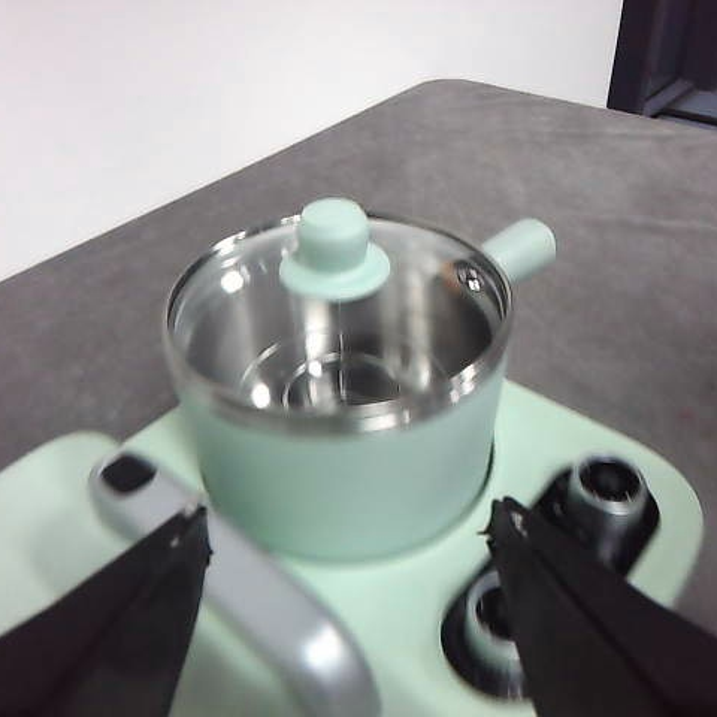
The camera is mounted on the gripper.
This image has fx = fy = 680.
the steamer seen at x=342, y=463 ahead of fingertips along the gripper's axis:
0.130 m
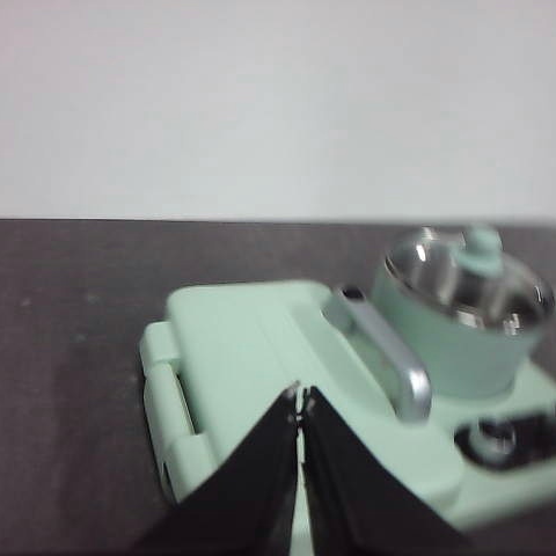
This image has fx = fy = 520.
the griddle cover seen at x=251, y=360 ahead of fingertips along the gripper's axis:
0.254 m
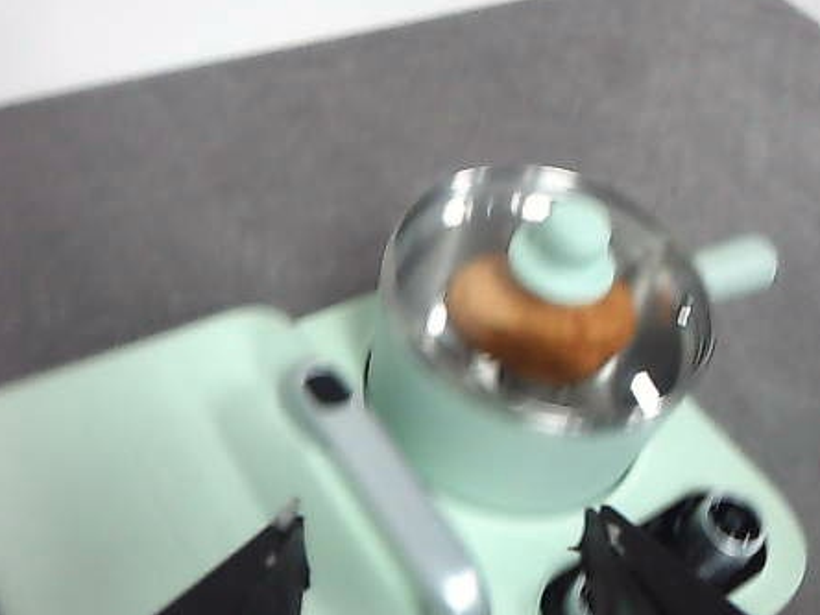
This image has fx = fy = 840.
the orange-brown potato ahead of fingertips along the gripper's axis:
0.265 m
